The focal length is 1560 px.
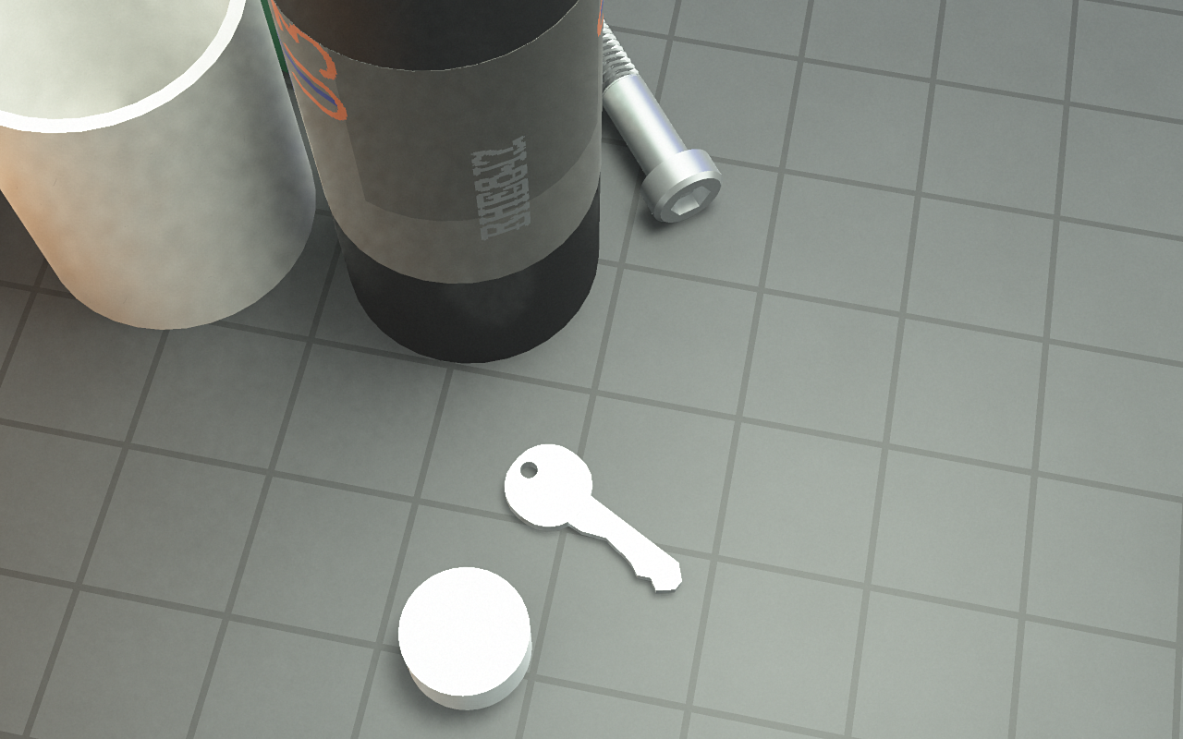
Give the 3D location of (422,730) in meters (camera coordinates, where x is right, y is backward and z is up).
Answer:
(-0.035, -0.326, -0.075)

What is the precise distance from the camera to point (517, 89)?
26.7 cm

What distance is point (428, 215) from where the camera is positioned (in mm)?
299

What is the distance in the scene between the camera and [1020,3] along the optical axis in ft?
1.324

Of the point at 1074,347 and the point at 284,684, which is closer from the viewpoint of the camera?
the point at 284,684

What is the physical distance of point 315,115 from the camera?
286 millimetres

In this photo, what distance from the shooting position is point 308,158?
38.3cm

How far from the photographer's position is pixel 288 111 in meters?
0.345

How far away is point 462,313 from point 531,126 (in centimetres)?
6.7

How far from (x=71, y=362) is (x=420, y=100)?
0.460 ft

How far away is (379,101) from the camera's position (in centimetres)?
26.6

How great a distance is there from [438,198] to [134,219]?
69mm

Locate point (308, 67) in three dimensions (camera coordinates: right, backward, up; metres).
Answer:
(-0.049, -0.270, 0.052)

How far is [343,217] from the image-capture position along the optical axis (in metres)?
0.321

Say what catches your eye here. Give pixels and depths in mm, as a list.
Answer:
- bolt (655, 141): 368 mm

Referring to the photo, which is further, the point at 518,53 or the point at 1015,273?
the point at 1015,273

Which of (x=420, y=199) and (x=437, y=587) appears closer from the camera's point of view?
(x=420, y=199)

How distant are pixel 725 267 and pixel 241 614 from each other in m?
0.137
